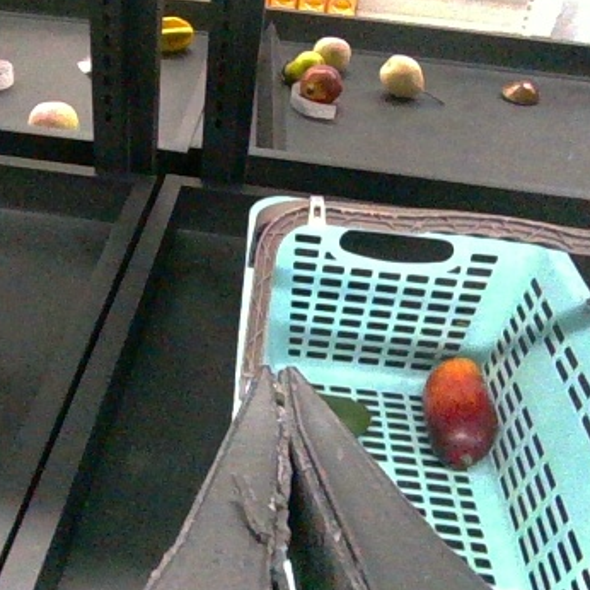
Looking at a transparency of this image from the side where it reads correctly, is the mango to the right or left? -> right
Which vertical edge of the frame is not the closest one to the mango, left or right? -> left
